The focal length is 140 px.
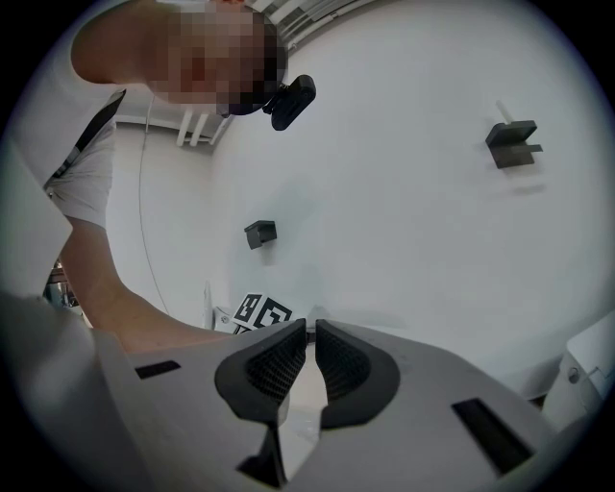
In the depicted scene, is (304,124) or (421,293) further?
(304,124)

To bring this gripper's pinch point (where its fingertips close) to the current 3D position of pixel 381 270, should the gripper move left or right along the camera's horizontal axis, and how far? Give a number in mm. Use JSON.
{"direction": "right", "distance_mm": 266}

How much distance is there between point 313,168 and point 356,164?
0.714 feet

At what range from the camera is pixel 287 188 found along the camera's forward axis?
2.523ft

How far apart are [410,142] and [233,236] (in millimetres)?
1392

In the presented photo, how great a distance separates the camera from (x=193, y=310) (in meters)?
1.382

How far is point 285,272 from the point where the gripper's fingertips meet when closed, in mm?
721

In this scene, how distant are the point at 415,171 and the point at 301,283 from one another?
2.282 feet

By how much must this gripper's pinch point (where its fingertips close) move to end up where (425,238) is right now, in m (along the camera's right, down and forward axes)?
(0.376, -0.076, 0.284)

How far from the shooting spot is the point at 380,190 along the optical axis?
47.6 centimetres

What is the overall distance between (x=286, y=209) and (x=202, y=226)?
60.00 inches

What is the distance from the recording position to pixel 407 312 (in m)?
0.422

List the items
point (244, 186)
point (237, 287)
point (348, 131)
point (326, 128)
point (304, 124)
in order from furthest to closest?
point (237, 287), point (244, 186), point (304, 124), point (326, 128), point (348, 131)

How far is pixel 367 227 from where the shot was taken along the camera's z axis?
0.514 meters

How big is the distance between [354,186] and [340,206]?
3.73 inches

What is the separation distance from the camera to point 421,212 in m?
0.394

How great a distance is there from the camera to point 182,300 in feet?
4.299

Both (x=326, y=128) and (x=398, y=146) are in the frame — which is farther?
(x=326, y=128)

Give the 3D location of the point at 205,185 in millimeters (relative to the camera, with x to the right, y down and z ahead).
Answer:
(-1473, -848, 1689)

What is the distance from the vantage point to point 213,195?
1604mm

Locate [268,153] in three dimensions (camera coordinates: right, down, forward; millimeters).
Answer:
(-283, -638, 874)

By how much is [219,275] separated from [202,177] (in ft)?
4.623

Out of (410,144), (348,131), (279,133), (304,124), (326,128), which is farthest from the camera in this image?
(279,133)

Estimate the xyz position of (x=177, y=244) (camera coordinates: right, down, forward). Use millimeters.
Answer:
(-1578, -18, 1366)

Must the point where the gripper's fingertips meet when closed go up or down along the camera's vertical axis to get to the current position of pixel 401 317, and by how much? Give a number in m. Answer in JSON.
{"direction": "down", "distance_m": 0.203}

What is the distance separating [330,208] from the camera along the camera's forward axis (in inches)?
24.13

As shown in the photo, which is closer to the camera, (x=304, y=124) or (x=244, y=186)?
(x=304, y=124)
